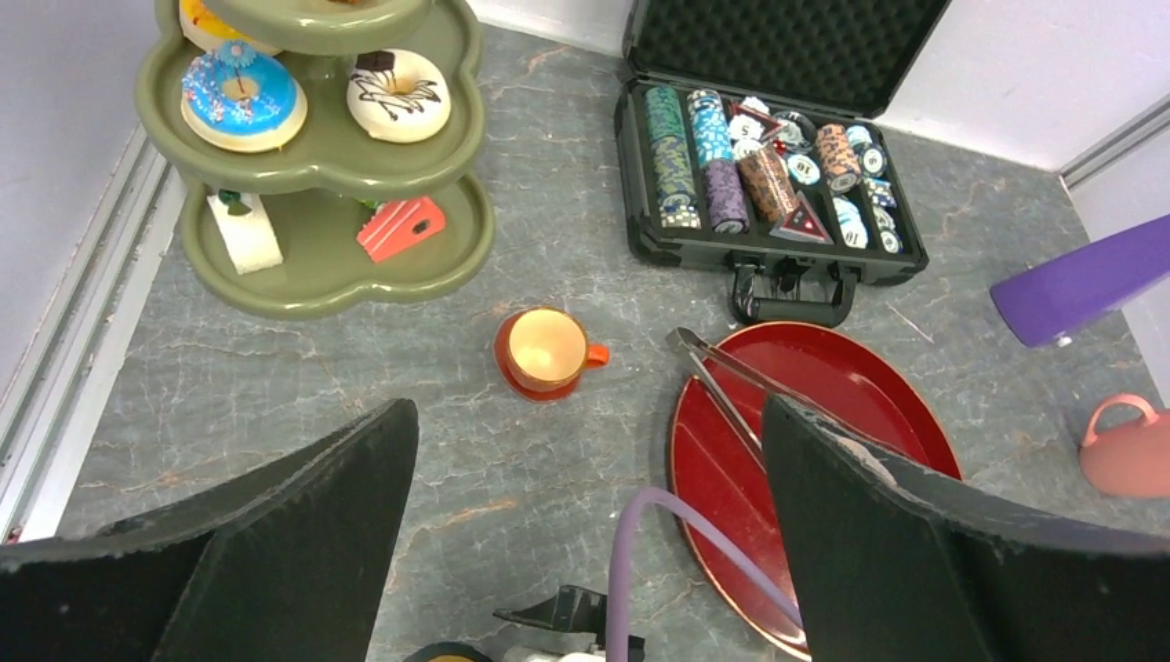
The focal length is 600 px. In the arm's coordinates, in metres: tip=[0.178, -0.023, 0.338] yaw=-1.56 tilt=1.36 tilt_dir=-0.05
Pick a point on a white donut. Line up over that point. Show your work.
White donut: pixel (396, 95)
Where the gripper would land: (464, 559)
Offset right in the picture ≈ -0.084 m
Offset up in the picture ≈ 0.271 m
Picture right, in the arm's axes = (cos(yaw), sin(yaw)) = (cos(-1.56), sin(-1.56)) = (0.011, -1.000)
Picture up, in the arm's axes = (-sin(yaw), cos(yaw)) = (1.000, 0.011)
Move = offset right × picture right + offset up × picture up = -0.084 × (0.011, -1.000) + 0.271 × (1.000, 0.011) = (0.270, 0.087) m
Target = tip + move = (0.178, -0.023) + (0.270, 0.087) = (0.448, 0.064) m
Length of the move = √(0.270² + 0.087²) = 0.284 m
Lined up to begin with (within 0.02 m)? 0.284 ≥ 0.02, so no
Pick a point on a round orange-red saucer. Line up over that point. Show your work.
Round orange-red saucer: pixel (542, 396)
Where the gripper would land: (464, 559)
Offset right in the picture ≈ 0.053 m
Offset up in the picture ≈ 0.130 m
Picture right, in the arm's axes = (cos(yaw), sin(yaw)) = (cos(-1.56), sin(-1.56)) = (0.011, -1.000)
Picture up, in the arm's axes = (-sin(yaw), cos(yaw)) = (1.000, 0.011)
Move = offset right × picture right + offset up × picture up = 0.053 × (0.011, -1.000) + 0.130 × (1.000, 0.011) = (0.131, -0.052) m
Target = tip + move = (0.178, -0.023) + (0.131, -0.052) = (0.309, -0.075) m
Length of the move = √(0.131² + (-0.052)²) = 0.141 m
Lined up to begin with (within 0.02 m)? 0.141 ≥ 0.02, so no
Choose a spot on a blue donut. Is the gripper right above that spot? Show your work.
Blue donut: pixel (242, 117)
Where the gripper would land: (464, 559)
Offset right in the picture ≈ -0.169 m
Offset up in the picture ≈ 0.230 m
Picture right, in the arm's axes = (cos(yaw), sin(yaw)) = (cos(-1.56), sin(-1.56)) = (0.011, -1.000)
Picture up, in the arm's axes = (-sin(yaw), cos(yaw)) = (1.000, 0.011)
Move = offset right × picture right + offset up × picture up = -0.169 × (0.011, -1.000) + 0.230 × (1.000, 0.011) = (0.228, 0.172) m
Target = tip + move = (0.178, -0.023) + (0.228, 0.172) = (0.406, 0.149) m
Length of the move = √(0.228² + 0.172²) = 0.286 m
Lined up (within 0.02 m)? 0.286 ≥ 0.02, so no
